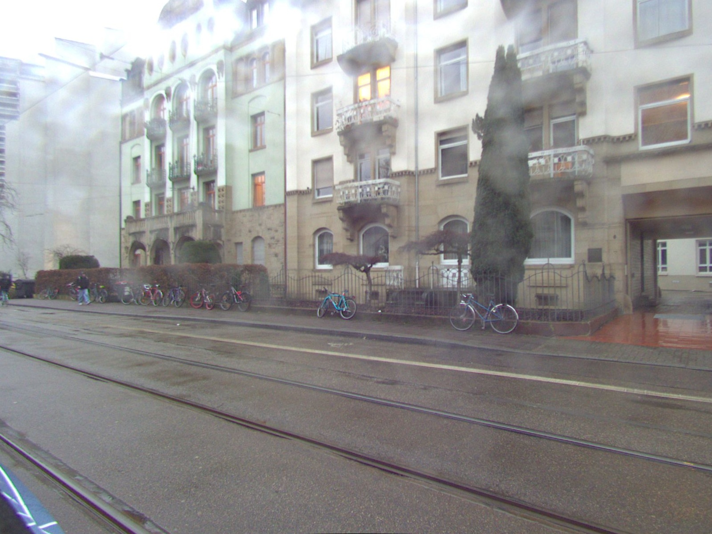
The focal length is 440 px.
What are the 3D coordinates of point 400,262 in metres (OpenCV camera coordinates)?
(1.95, -0.19, 19.59)

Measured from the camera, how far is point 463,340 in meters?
10.2

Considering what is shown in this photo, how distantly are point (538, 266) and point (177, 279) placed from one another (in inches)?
615

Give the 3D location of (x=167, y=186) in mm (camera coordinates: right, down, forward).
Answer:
(-13278, -5504, 31501)

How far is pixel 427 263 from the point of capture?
19.2m

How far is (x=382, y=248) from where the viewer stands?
68.4 ft

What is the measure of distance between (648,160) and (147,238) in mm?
28509

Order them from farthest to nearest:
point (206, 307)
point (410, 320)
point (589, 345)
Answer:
point (206, 307) → point (410, 320) → point (589, 345)

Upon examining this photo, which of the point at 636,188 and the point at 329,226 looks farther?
the point at 329,226

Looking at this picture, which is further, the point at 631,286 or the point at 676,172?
the point at 631,286

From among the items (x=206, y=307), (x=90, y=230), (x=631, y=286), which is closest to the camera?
(x=631, y=286)

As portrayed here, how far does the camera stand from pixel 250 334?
1192 centimetres

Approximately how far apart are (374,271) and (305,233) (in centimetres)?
526

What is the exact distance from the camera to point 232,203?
27.6 m

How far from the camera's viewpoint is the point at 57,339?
10.9 m

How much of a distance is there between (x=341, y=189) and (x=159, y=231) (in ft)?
48.7

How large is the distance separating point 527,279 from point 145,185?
30.9 metres

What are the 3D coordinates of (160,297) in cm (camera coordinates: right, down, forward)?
(-948, 141, 2168)

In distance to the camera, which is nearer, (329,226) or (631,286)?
(631,286)

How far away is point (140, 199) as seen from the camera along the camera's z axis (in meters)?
35.1

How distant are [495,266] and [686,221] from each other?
33.2 ft

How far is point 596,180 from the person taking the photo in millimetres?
14718

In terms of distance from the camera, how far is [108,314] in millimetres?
18586
